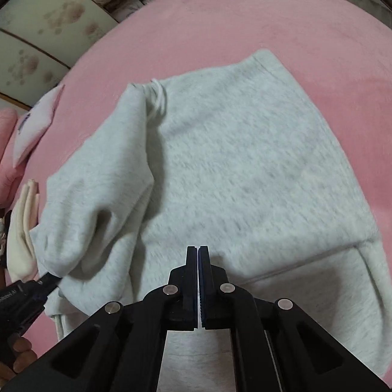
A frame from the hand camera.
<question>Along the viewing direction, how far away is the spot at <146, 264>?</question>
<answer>I'd say 164 mm.</answer>
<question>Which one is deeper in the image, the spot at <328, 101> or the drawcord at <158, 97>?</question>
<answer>The drawcord at <158, 97> is deeper.</answer>
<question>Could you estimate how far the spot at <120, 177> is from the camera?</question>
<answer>It's 145 mm away.</answer>
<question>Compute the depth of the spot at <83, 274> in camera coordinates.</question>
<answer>I'd estimate 146 mm.</answer>
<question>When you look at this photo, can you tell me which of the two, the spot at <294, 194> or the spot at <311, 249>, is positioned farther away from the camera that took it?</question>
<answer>I'd go with the spot at <294, 194>.</answer>
